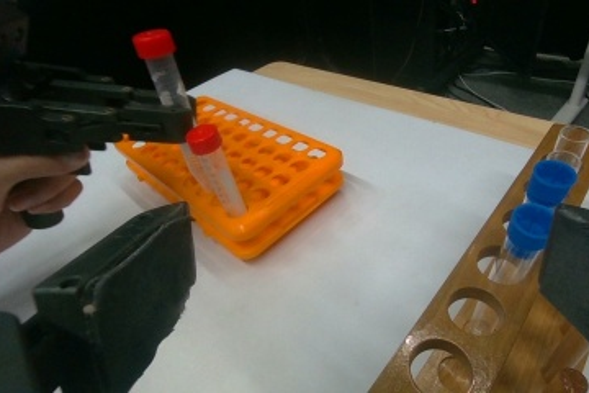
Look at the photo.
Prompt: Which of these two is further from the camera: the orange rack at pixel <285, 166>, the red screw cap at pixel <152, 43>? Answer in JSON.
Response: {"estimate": "orange rack"}

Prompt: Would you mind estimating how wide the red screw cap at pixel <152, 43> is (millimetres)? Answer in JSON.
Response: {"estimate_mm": 19}

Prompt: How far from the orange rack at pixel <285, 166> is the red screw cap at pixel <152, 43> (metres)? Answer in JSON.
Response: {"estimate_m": 0.143}

